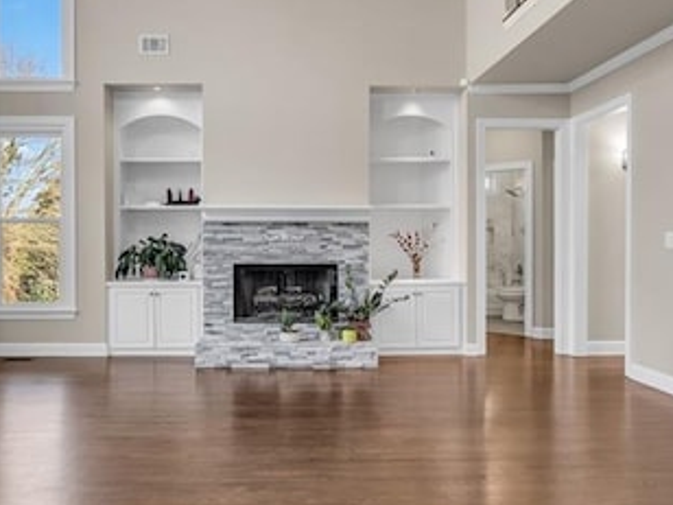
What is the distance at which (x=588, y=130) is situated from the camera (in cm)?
703

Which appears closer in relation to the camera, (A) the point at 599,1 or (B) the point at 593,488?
(B) the point at 593,488

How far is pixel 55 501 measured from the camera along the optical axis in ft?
9.39

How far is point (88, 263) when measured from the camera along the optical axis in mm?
6621

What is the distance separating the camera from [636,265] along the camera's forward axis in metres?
5.85

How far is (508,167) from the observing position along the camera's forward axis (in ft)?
28.6

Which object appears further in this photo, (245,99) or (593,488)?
(245,99)

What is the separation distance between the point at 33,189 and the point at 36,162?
0.28 m

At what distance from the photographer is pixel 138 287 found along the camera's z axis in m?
6.66

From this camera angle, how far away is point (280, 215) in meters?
6.64

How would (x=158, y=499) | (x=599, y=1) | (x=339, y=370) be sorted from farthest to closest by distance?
(x=339, y=370)
(x=599, y=1)
(x=158, y=499)

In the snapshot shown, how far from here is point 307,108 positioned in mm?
6815

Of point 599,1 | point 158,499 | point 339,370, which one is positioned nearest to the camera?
point 158,499

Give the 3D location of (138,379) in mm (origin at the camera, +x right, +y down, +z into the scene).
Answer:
(-1752, 1108, 5563)

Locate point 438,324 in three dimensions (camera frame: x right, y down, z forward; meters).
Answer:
(1.04, 0.75, 6.98)

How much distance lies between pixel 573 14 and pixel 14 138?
5504mm

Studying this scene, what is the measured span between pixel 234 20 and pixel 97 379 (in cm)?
390

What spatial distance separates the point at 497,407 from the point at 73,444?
2896 millimetres

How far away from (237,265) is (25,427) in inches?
119

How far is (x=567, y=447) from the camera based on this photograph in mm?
3897

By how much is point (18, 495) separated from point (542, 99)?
6.25m

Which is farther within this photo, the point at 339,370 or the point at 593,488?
the point at 339,370

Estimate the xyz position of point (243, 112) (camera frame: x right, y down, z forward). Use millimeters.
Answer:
(-1005, -1491, 6731)
